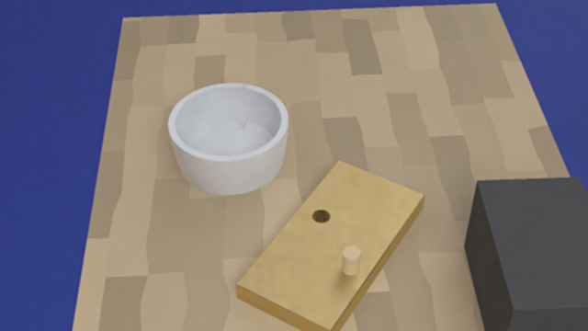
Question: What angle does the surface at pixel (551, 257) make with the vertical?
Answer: 90 deg.

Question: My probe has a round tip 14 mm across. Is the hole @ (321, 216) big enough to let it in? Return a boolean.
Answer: False

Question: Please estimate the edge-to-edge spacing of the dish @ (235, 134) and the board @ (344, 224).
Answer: 27 mm.

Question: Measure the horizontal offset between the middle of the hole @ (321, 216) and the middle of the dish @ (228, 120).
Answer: 75 mm.

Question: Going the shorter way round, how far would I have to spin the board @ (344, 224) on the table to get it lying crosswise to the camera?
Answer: 59 deg.

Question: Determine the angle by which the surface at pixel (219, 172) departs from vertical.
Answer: 5 deg.

